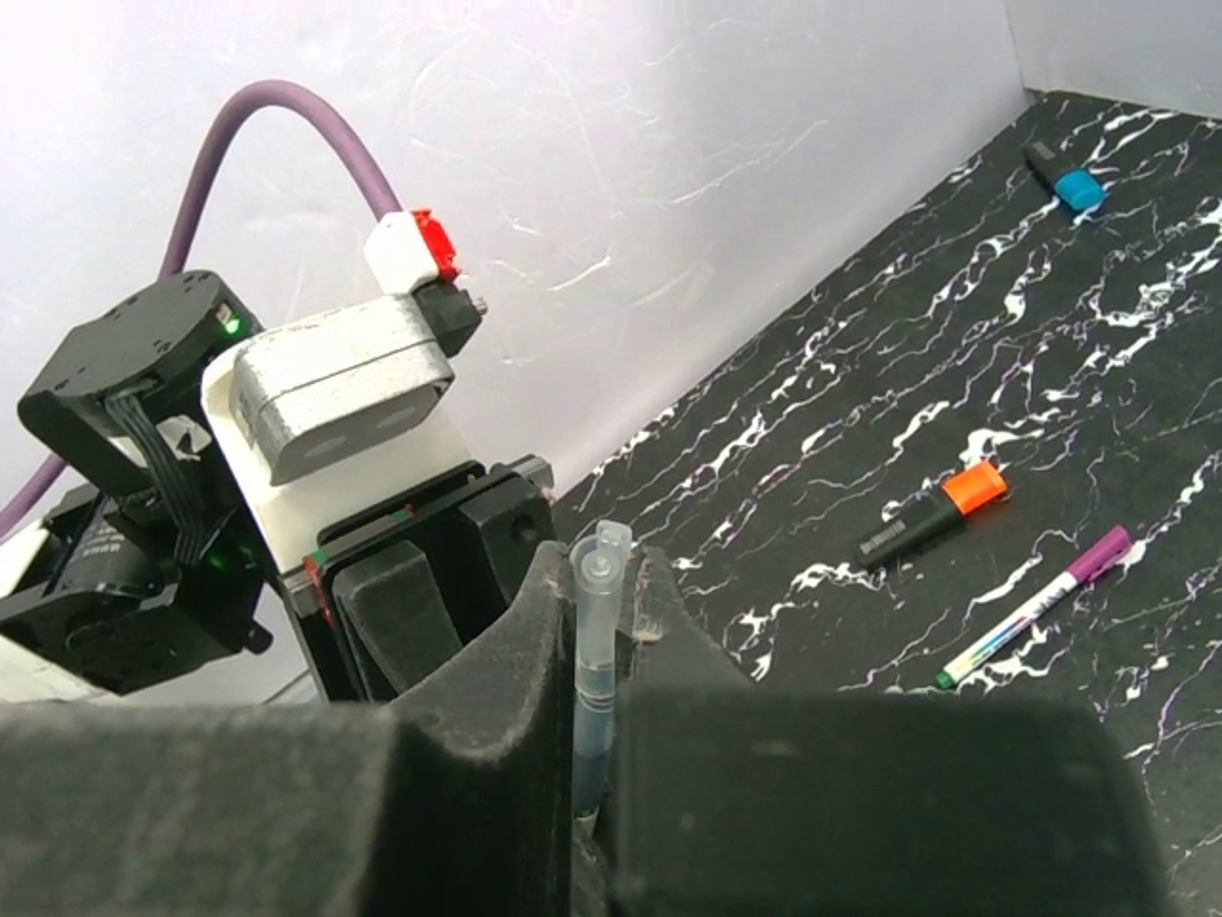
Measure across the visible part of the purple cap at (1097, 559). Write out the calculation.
True size ≈ 4.1 cm
Opposite edges: (1076, 578), (1128, 533)
Size in pixels = sqrt((1128 - 1076)^2 + (578 - 533)^2) = 69 px
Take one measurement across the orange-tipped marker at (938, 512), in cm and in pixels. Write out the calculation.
True size ≈ 10.7 cm
Opposite edges: (863, 565), (998, 471)
Size in pixels = sqrt((998 - 863)^2 + (565 - 471)^2) = 165 px
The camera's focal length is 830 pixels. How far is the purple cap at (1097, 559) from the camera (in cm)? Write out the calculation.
Distance from the camera = focal length * true size / size in pixels = 830 * 4.1 / 69 = 49.3 cm
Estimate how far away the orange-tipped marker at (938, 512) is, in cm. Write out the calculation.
Distance from the camera = focal length * true size / size in pixels = 830 * 10.7 / 165 = 53.8 cm
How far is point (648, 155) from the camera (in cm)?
67.6
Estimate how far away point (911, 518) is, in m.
0.559
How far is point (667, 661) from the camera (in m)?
0.089
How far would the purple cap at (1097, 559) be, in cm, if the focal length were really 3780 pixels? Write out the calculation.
Distance from the camera = focal length * true size / size in pixels = 3780 * 4.1 / 69 = 224.6 cm
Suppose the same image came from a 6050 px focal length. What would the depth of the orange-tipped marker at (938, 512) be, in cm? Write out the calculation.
Distance from the camera = focal length * true size / size in pixels = 6050 * 10.7 / 165 = 392.3 cm
